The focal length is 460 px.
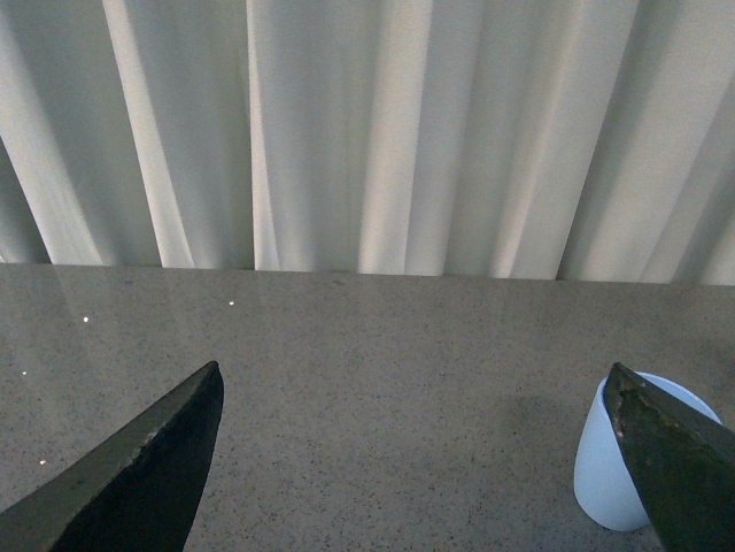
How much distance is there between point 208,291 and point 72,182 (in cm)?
21.4

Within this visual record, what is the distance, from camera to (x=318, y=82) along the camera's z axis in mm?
527

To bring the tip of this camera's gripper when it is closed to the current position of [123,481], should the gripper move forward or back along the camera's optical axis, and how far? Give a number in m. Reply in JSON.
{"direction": "back", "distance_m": 0.036}

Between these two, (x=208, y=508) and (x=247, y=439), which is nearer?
(x=208, y=508)

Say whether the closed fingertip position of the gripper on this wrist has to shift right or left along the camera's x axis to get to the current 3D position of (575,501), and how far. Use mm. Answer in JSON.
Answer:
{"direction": "right", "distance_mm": 157}

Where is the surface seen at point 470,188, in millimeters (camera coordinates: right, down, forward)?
(134, -123, 597)

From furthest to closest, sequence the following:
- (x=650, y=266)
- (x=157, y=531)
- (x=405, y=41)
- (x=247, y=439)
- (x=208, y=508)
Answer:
(x=650, y=266) > (x=405, y=41) > (x=247, y=439) > (x=208, y=508) > (x=157, y=531)

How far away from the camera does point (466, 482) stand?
37.4 cm

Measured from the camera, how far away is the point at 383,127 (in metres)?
0.540

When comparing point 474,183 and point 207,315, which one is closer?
point 207,315

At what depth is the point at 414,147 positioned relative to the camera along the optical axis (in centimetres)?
54.3

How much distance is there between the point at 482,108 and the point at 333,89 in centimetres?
17.8

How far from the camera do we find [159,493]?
74 millimetres

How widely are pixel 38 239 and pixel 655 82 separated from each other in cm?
82.3

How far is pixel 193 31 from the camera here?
49.5cm

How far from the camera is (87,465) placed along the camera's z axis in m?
0.068

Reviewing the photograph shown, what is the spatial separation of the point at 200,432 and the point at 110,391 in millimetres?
428

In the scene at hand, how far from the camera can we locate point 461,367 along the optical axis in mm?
493

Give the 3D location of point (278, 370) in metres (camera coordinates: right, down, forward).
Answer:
(-0.093, 0.092, 0.480)

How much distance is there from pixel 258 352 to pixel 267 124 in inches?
10.09

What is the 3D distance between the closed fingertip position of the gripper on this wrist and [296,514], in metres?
0.296

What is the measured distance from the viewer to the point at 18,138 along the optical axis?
1.758 feet

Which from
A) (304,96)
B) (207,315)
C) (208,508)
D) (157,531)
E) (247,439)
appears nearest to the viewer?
(157,531)

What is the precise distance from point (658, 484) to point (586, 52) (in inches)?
20.22

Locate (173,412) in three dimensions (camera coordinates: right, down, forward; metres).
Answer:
(-0.034, 0.023, 0.079)

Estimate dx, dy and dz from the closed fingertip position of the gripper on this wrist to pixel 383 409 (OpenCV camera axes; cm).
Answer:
(0.6, 10.0, 33.7)
